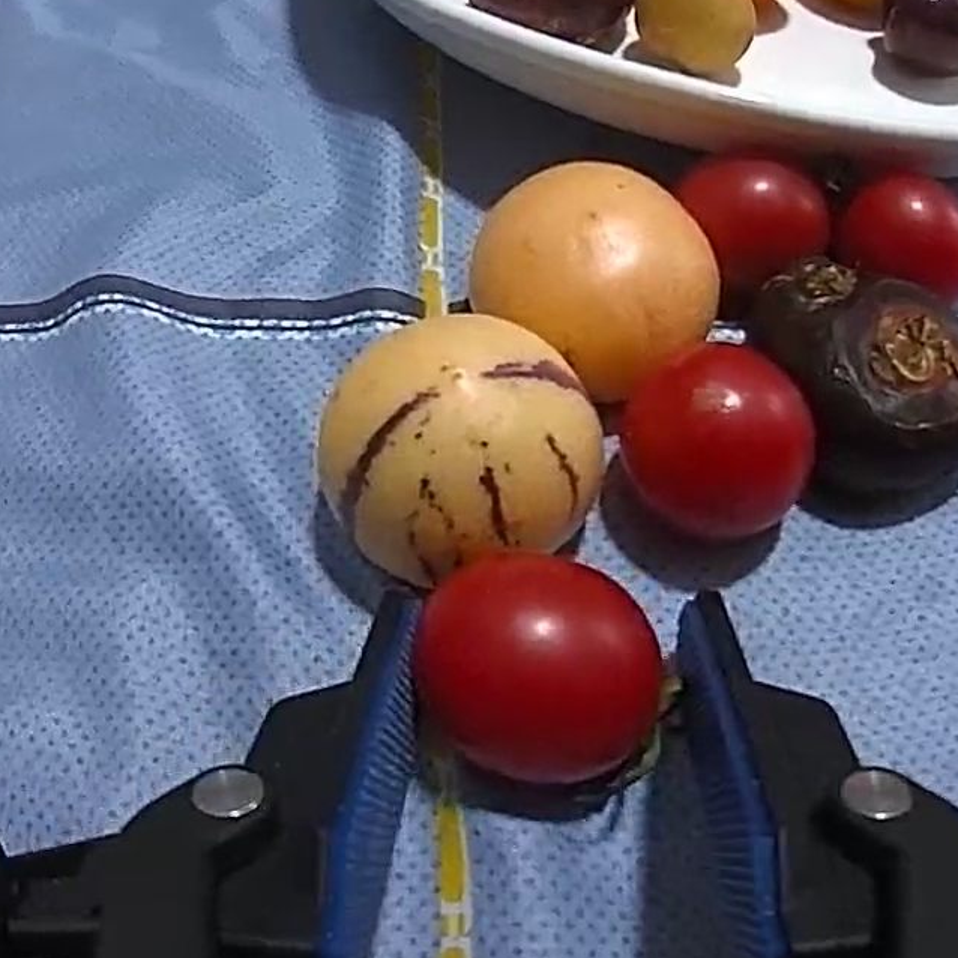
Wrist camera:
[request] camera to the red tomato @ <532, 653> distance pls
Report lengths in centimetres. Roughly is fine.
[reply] around 11 centimetres
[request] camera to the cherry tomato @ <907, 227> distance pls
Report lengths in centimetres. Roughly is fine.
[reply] around 17 centimetres
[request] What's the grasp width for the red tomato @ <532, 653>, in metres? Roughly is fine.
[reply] around 0.03 metres
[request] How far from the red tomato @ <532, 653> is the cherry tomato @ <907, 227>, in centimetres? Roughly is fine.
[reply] around 11 centimetres
